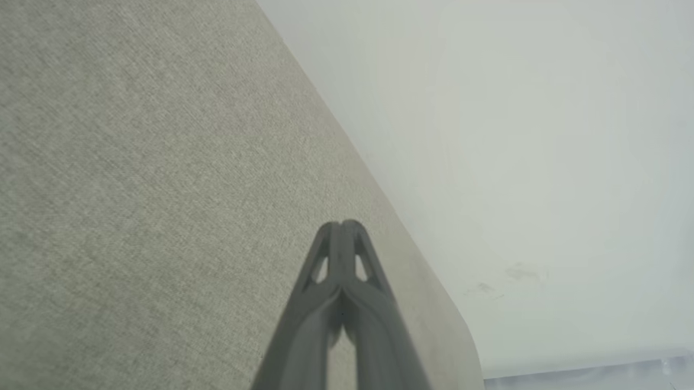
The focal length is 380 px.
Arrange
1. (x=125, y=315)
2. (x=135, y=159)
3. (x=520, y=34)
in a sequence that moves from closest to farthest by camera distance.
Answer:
(x=125, y=315) → (x=135, y=159) → (x=520, y=34)

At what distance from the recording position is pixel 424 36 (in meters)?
0.560

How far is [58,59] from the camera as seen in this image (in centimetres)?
16.5

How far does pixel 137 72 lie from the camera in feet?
0.658

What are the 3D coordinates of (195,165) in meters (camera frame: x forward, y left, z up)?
(0.213, 0.085, 0.016)

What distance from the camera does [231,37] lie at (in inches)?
11.47

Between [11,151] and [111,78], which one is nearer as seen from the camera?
[11,151]

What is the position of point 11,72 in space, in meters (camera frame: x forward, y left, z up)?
(0.147, 0.132, 0.049)

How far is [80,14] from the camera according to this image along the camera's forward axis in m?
0.182

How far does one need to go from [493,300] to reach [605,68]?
58.8 centimetres

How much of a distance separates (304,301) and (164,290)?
0.409ft

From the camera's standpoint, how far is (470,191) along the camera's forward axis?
0.723m

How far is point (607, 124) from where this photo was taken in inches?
23.80

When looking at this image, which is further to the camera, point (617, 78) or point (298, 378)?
point (617, 78)

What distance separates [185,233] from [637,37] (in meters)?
0.649

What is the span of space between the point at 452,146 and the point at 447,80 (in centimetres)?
12.4

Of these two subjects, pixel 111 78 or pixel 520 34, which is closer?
pixel 111 78

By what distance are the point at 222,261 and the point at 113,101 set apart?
96 mm

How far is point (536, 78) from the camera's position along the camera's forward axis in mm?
574

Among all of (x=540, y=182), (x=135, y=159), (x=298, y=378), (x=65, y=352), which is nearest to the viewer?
(x=298, y=378)

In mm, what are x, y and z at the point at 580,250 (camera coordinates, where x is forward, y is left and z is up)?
(785, -506, -120)

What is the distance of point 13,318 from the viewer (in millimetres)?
125

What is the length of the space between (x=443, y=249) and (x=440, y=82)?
389 millimetres
